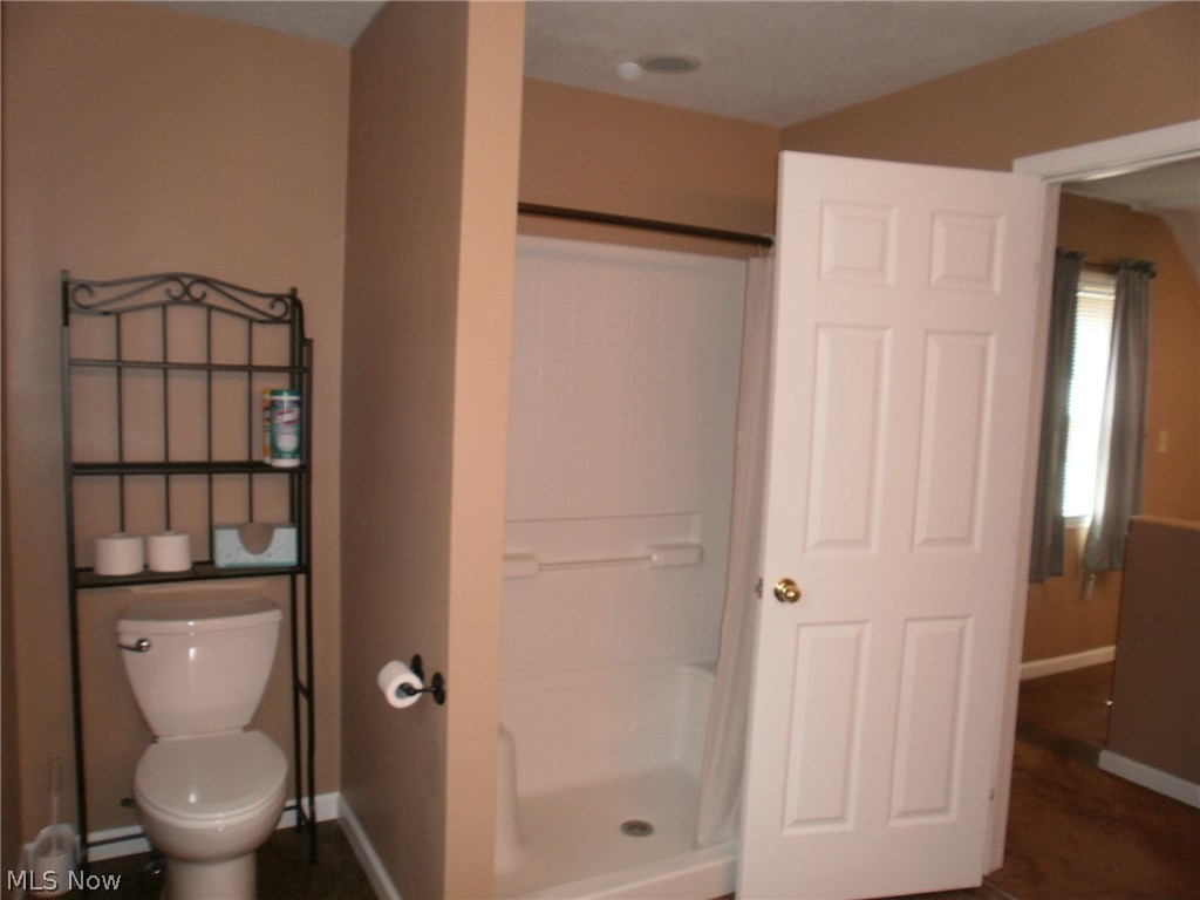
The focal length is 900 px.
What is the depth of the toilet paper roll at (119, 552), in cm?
243.3
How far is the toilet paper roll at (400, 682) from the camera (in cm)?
205.3
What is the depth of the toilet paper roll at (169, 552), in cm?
248.9
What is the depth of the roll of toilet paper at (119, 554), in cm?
243.3
